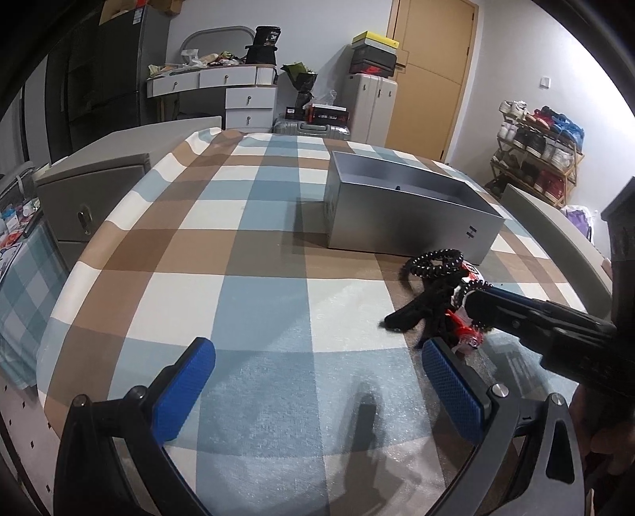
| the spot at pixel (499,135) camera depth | 45.3 inches. |
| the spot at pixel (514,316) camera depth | 4.1 inches. |
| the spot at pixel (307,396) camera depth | 4.7 inches. |
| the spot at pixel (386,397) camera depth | 4.8 inches. |
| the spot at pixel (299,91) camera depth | 60.2 inches. |
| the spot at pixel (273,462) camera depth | 3.5 inches. |
